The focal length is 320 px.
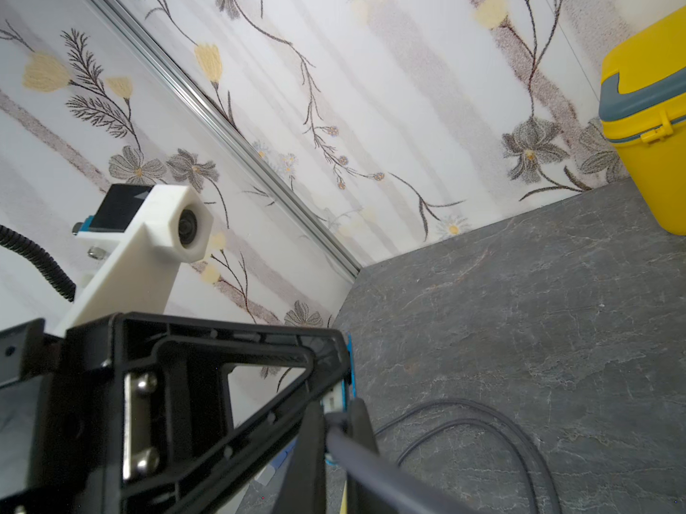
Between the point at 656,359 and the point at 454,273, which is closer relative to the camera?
the point at 656,359

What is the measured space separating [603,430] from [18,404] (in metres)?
0.372

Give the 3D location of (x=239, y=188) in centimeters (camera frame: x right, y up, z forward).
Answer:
(-25.2, 15.5, 75.6)

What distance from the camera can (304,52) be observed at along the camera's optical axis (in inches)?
22.12

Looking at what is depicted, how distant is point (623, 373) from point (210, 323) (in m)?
0.350

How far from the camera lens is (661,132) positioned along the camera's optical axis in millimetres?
279

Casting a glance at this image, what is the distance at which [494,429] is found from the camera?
0.338 m

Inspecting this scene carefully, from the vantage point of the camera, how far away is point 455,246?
1.980 ft

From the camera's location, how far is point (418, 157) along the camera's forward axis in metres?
0.606

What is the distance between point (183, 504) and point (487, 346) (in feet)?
1.288

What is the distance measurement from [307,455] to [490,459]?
323 millimetres

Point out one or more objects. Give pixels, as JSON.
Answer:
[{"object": "grey cable", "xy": [386, 477]}]

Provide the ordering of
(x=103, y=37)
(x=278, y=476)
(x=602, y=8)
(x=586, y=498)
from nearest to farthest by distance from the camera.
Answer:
(x=586, y=498)
(x=602, y=8)
(x=278, y=476)
(x=103, y=37)

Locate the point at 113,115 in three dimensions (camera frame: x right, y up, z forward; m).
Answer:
(-0.467, 0.269, 0.618)

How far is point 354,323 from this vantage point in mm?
691

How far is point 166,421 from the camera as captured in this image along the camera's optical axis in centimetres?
10.2

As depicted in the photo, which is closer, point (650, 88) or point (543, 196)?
point (650, 88)

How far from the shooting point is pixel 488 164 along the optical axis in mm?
558
